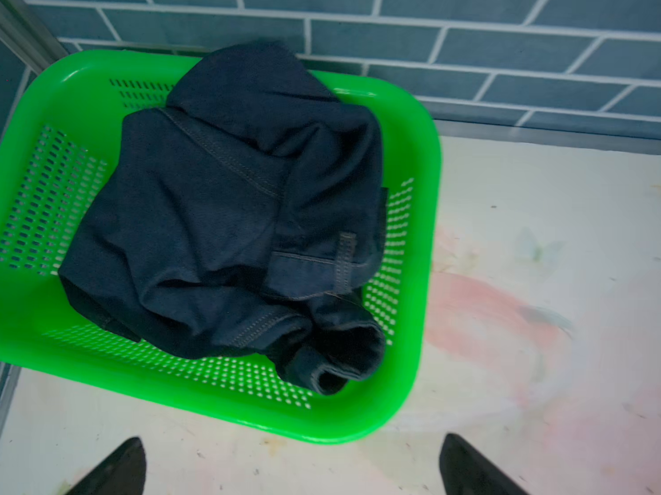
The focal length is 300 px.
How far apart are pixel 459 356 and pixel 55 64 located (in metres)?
0.47

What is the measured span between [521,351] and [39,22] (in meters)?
0.59

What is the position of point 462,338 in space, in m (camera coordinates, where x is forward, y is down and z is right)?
(0.312, 0.086, 0.129)

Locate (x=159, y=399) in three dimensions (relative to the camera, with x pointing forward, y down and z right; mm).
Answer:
(196, 102, -123)

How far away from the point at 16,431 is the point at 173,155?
319 millimetres

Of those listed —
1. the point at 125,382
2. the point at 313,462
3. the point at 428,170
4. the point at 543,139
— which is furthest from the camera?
the point at 543,139

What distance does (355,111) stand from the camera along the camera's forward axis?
0.27 metres

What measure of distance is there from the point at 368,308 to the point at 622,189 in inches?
12.15

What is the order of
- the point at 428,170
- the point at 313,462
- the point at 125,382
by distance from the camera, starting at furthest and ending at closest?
the point at 313,462
the point at 428,170
the point at 125,382

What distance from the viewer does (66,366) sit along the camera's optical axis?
199mm

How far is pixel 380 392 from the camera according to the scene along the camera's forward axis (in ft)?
0.69

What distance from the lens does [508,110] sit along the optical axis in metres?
0.34

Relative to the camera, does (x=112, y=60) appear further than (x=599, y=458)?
No

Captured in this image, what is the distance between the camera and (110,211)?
29.1cm

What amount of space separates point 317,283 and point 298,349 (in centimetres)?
5.5

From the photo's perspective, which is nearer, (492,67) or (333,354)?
(333,354)

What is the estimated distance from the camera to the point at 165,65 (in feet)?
0.88

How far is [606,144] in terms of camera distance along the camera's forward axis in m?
0.37

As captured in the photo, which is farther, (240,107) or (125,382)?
(240,107)

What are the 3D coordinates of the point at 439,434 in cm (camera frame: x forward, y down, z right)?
(28.9, 16.6, 10.1)

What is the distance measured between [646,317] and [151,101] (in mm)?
530

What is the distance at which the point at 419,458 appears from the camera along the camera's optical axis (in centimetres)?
28.3

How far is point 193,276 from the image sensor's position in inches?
10.66
